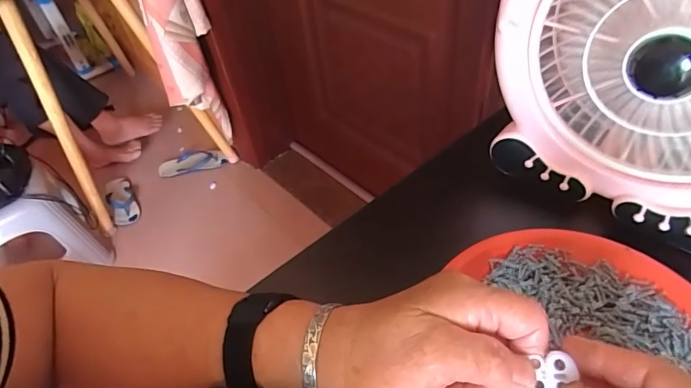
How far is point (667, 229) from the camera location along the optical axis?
1.088ft

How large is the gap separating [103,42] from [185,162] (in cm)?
98.5

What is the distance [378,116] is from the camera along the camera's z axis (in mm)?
1242

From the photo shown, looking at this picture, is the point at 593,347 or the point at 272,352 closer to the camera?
the point at 593,347

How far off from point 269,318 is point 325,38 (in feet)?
3.420

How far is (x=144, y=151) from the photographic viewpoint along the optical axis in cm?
162.7

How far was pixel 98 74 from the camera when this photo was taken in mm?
2215

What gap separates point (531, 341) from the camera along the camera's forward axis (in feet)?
0.737

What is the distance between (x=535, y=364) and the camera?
223mm

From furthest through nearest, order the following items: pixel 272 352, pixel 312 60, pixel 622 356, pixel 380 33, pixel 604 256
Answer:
pixel 312 60
pixel 380 33
pixel 604 256
pixel 272 352
pixel 622 356

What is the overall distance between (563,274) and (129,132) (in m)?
1.617

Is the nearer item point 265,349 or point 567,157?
point 265,349

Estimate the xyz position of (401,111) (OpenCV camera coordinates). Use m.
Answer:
(0.144, -0.214, 1.141)

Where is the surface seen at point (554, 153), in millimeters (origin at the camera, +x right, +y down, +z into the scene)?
(174, -34, 366)

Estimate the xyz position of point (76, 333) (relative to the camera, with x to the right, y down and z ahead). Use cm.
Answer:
(-16.7, 8.6, 28.0)

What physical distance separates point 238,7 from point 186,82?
44.5cm

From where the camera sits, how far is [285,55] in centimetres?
152.7

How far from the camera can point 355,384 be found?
21.8cm

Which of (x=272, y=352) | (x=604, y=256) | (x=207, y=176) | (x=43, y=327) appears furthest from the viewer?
(x=207, y=176)

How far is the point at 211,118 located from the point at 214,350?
130.3 centimetres

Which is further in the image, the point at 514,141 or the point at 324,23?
the point at 324,23

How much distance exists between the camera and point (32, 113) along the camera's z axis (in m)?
1.310

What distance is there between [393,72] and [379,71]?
5.9 centimetres
